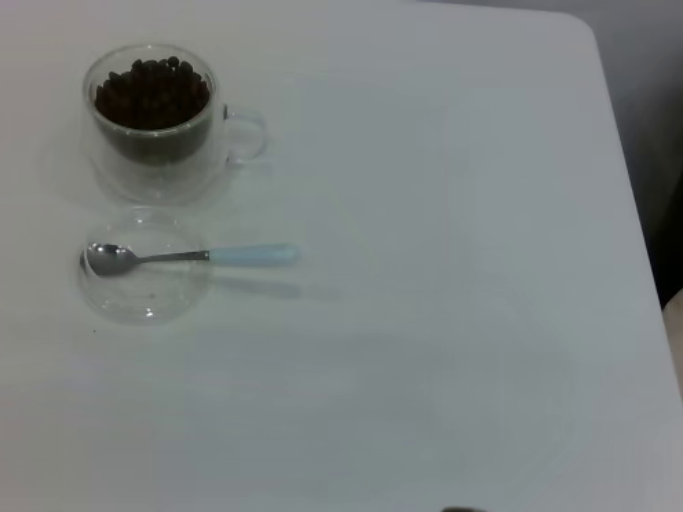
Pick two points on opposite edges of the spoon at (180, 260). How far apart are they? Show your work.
True size ≈ 13.8 cm
Endpoints: (86, 260), (296, 260)
Size in the image = 296 - 86 = 210 px
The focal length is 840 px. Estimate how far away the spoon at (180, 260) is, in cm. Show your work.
Depth = focal length * true size / size in the image = 840 * 13.8 / 210 = 55.2 cm
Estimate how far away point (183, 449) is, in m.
0.489
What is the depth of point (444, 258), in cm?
57.7
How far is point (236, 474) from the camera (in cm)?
48.4
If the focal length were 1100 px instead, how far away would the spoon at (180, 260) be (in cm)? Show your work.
Depth = focal length * true size / size in the image = 1100 * 13.8 / 210 = 72.3 cm
